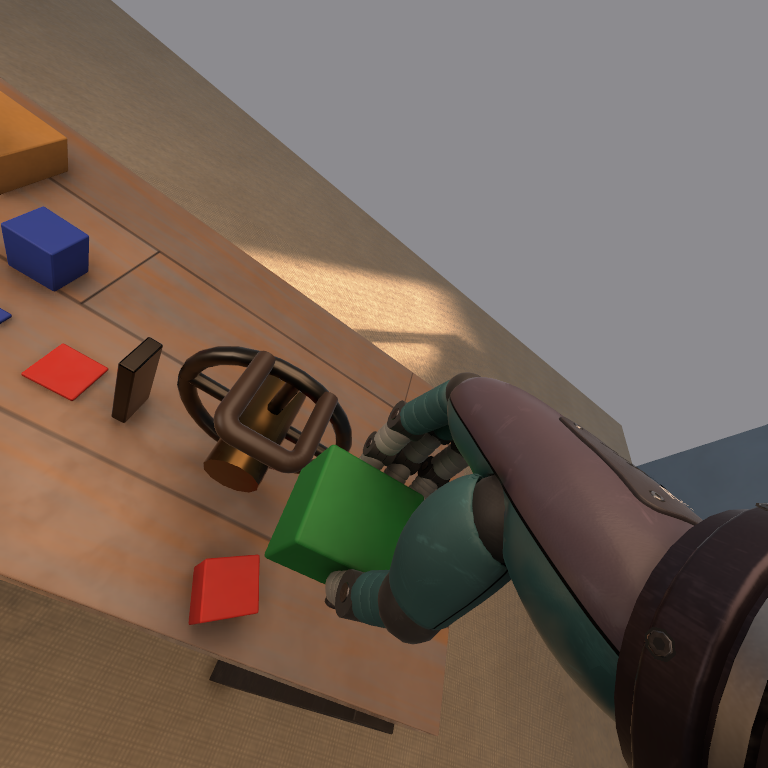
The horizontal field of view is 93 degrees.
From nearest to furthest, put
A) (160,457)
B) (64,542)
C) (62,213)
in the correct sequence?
(64,542) < (160,457) < (62,213)

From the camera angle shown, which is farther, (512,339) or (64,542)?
(512,339)

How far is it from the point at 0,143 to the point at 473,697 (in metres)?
1.80

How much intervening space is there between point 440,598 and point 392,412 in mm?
99

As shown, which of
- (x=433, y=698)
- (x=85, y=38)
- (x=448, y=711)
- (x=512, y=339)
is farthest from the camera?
(x=512, y=339)

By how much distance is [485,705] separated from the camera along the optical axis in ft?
4.25

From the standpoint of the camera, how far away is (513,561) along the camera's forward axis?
0.08 meters

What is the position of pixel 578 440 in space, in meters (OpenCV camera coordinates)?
(0.051, 0.015, 0.095)

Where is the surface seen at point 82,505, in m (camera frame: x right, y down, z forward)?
(-0.280, 0.113, 0.338)

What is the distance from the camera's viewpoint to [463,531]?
0.09 meters

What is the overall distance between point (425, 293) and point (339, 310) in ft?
2.71

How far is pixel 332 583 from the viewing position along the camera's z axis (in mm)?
155

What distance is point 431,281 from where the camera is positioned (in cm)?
262.7

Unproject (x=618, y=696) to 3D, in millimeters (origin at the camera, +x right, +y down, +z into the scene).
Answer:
(37, 49, 58)

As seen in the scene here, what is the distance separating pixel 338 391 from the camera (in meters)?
0.58

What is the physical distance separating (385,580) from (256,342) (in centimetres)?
47.9

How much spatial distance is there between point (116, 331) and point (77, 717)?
2.952 ft

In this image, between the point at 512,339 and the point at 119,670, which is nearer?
the point at 119,670

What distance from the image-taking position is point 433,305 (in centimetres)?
247.4

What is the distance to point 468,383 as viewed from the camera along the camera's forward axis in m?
0.13

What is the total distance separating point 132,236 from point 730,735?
65.6 centimetres

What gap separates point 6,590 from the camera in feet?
2.62
